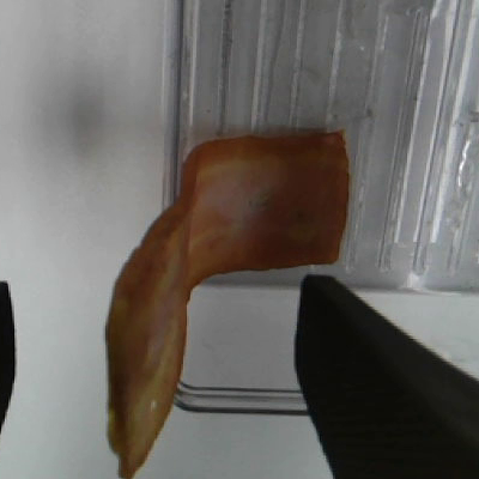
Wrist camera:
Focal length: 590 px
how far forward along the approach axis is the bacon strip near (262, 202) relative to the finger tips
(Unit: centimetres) Close to 6.2 cm.
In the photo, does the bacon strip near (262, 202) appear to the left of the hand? No.
